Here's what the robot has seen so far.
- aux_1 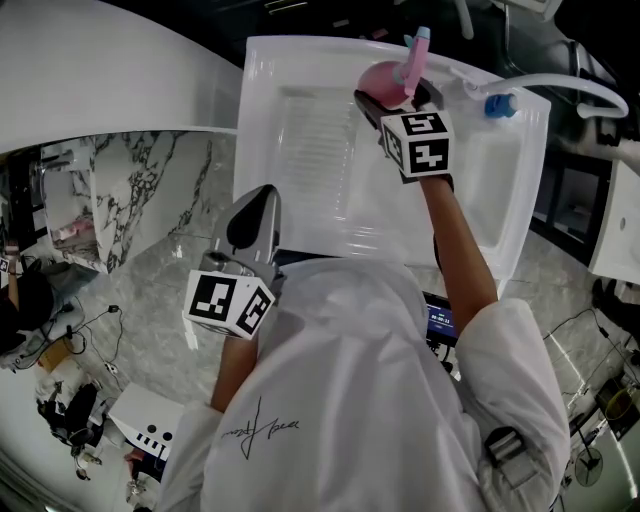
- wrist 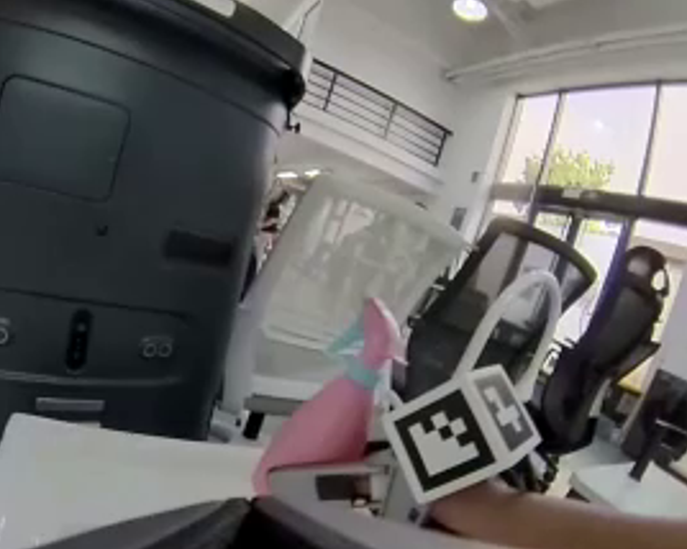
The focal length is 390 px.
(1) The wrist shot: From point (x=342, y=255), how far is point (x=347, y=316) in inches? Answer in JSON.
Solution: {"answer_in": 6.6}
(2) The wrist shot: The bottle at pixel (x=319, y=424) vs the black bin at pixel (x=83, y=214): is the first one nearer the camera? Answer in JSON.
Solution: {"answer": true}
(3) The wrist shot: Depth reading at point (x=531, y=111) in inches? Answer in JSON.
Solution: {"answer_in": 235.3}
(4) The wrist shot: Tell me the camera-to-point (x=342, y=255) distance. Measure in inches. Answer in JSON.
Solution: {"answer_in": 32.2}
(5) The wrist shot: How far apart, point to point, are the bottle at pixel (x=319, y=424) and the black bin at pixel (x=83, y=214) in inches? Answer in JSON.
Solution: {"answer_in": 14.5}
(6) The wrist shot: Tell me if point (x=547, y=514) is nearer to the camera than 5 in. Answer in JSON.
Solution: {"answer": false}
